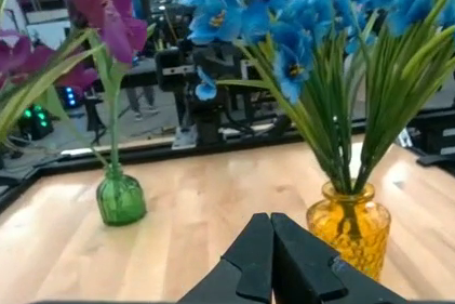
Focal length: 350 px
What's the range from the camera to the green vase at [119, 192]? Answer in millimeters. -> ~494 mm.
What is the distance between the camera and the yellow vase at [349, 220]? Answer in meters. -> ~0.296 m.
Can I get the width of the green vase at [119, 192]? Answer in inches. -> ~2.4 in.
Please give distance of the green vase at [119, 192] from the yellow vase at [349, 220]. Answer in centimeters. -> ~32.8 cm.
